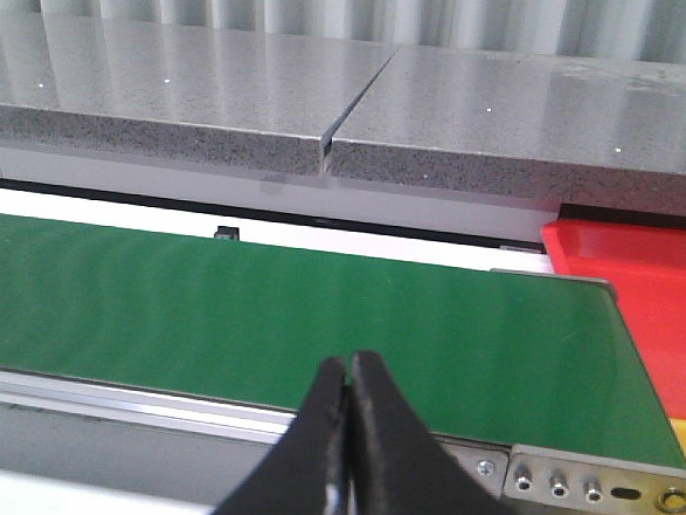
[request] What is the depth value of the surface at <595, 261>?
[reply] 20.8 in
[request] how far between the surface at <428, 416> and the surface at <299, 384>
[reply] 2.4 in
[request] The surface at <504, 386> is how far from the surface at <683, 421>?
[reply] 4.7 in
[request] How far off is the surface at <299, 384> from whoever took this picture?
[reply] 10.9 in
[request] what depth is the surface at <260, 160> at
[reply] 21.5 in
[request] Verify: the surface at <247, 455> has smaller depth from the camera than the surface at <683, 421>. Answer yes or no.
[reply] Yes
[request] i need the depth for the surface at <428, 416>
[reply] 10.4 in
